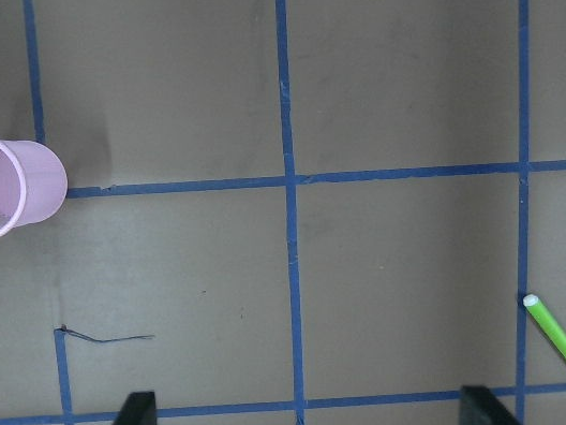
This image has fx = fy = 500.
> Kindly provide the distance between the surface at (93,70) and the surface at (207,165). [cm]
It's about 14.3 cm.
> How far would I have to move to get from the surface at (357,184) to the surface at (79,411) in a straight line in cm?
Looks like 37.6 cm.
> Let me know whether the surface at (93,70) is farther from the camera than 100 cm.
No
